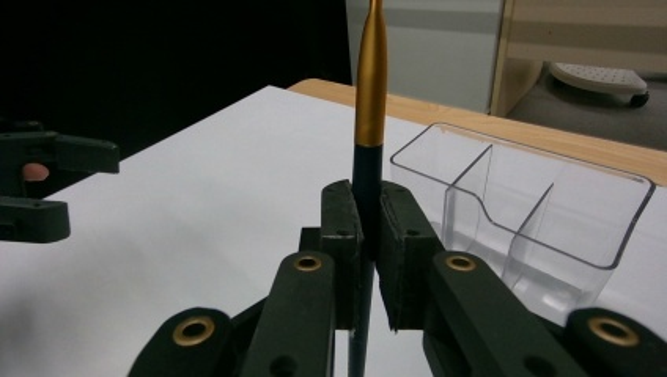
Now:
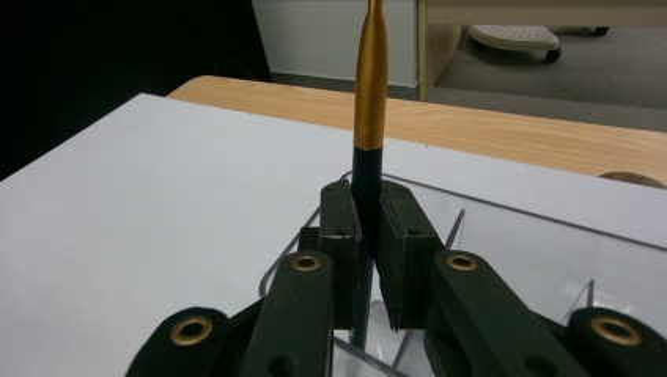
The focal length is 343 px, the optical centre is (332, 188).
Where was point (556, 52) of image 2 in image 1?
[642, 98]
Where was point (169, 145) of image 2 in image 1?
[292, 122]
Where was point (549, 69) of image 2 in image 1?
[632, 114]
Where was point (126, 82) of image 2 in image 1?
[236, 80]
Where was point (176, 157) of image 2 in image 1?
[298, 130]
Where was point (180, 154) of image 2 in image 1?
[300, 128]
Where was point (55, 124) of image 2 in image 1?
[181, 107]
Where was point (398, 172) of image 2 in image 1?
[459, 155]
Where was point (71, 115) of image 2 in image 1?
[193, 101]
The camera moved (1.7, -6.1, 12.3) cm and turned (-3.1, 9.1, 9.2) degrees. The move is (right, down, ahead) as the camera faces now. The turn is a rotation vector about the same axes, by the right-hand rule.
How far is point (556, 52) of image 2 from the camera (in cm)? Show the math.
Same point in image 1: (642, 98)
Lens distortion: small
Corrected for the turn = (642, 98) rotated by (3.1, -9.1, -9.2) degrees = (542, 49)
Disparity in x = 542 - 556 = -14 px
Pixels from centre = 542 - 332 = 210 px
Depth = (focal length * move right - pixels from centre * move ahead) / disparity = (343 * 1.7 - 210 * 12.3) / (-14) = (583.1 - 2583) / (-14) = -1999.9 / (-14) = 142.8 cm
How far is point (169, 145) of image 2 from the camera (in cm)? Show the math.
Same point in image 1: (292, 122)
Lens distortion: small
Corrected for the turn = (292, 122) rotated by (3.1, -9.1, -9.2) degrees = (222, 112)
Disparity in x = 222 - 169 = 53 px
Pixels from centre = 222 - 332 = -110 px
Depth = (focal length * move right - pixels from centre * move ahead) / disparity = (343 * 1.7 - (-110) * 12.3) / 53 = (583.1 - (-1353)) / 53 = 1936.1 / 53 = 36.5 cm
